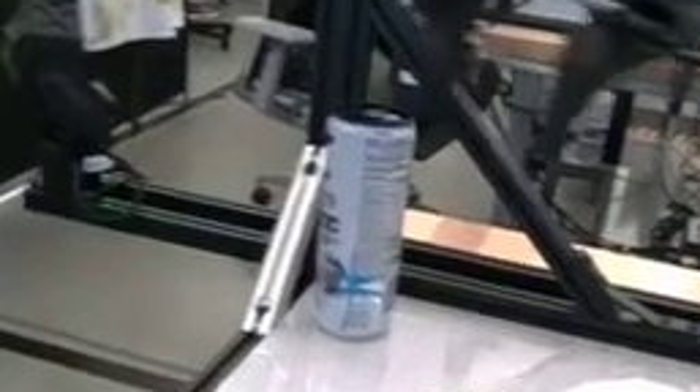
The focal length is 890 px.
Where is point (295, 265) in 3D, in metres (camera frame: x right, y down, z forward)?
(-0.039, 0.052, 0.650)

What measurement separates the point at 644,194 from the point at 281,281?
287.7 cm

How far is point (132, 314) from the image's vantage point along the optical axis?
94.70 inches

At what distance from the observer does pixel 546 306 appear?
67.5 centimetres

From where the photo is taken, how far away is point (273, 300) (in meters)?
0.637

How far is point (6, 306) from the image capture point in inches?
93.77

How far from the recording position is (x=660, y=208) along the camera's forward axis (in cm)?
316.3

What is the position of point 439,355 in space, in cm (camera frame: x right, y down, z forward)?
(6.5, 11.4, 62.1)

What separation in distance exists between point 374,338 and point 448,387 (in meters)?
0.078

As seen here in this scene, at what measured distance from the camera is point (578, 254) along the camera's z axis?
0.661 m

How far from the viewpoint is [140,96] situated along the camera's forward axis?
3771mm

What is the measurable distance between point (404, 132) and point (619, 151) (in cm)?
299.6

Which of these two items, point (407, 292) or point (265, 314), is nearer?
point (265, 314)

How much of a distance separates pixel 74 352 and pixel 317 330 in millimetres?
1702

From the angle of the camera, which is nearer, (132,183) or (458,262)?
(458,262)

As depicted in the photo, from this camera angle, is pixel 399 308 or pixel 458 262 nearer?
pixel 399 308

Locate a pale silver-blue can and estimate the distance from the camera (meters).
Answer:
(363, 221), 0.594 meters

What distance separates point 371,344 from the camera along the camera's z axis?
0.625 m
